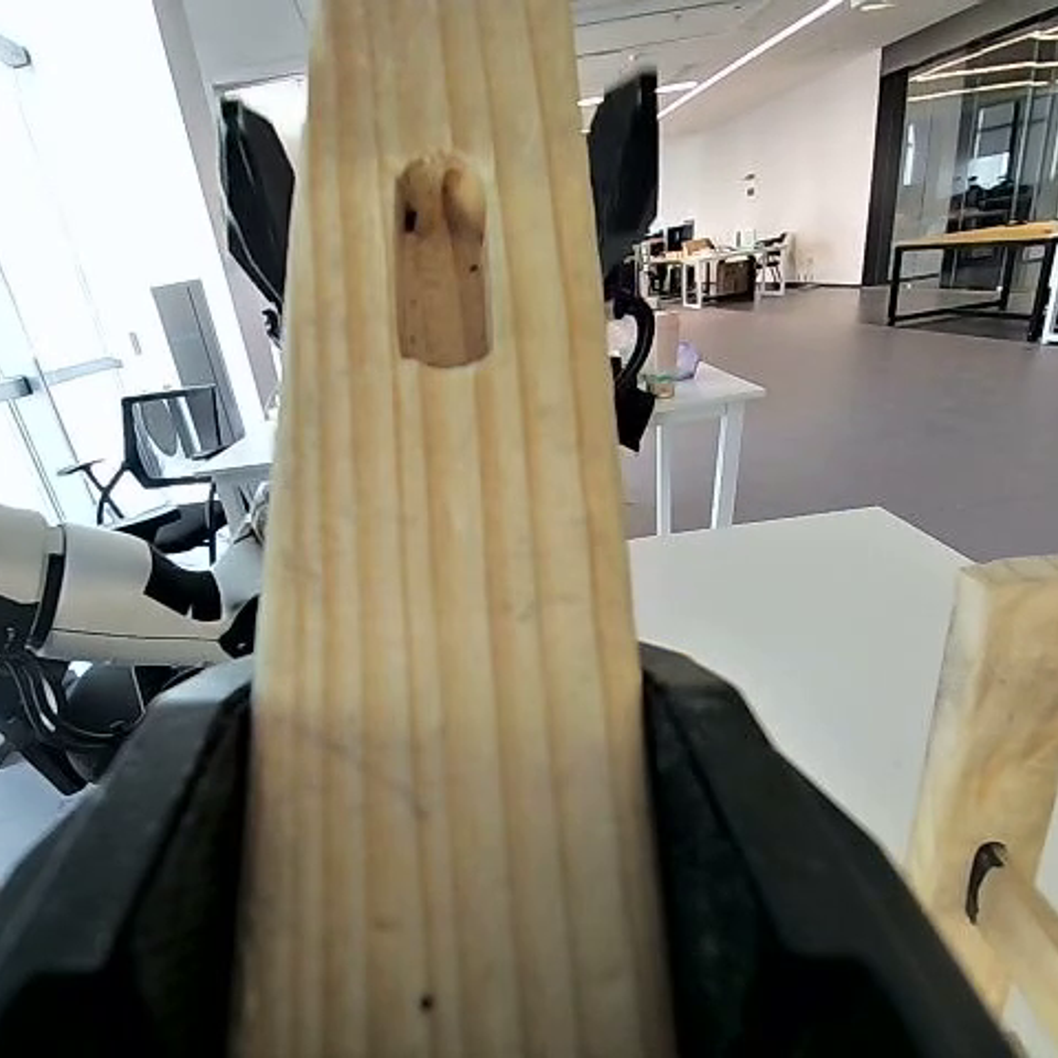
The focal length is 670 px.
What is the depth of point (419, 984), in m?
0.068
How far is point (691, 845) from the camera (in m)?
0.066
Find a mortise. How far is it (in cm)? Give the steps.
Position in the image: (439, 258)
Edges: (396, 261), (488, 258)
Size in pixels = √((488 - 396)² + (261 - 258)²) = 92 px
Actual size ≈ 1.3 cm
Distance = focal length · actual size / size in pixels = 670 · 1.3 / 92 = 9.5 cm
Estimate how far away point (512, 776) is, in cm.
7.2
